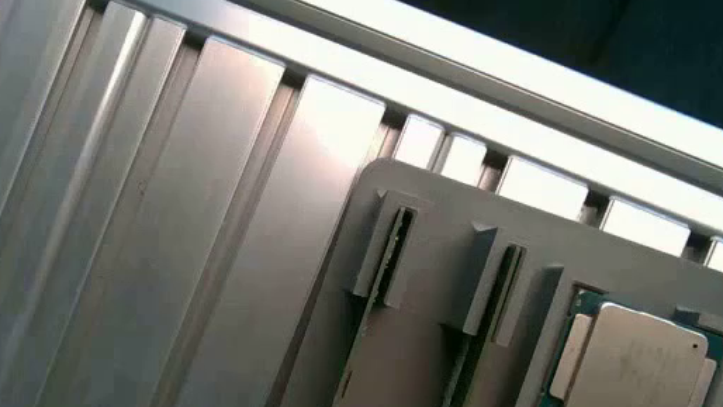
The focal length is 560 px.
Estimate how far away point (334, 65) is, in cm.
20.2
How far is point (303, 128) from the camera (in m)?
0.20
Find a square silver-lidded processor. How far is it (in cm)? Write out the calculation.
Position in the image: (639, 366)
Opposite edges: (579, 361), (692, 396)
Span in the image = sqrt((692 - 579)**2 + (396 - 361)**2) = 118 px
Real span ~ 3.7 cm
Depth = focal length * real span / span in the image = 560 * 3.7 / 118 = 17.6 cm
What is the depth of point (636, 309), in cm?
18.1
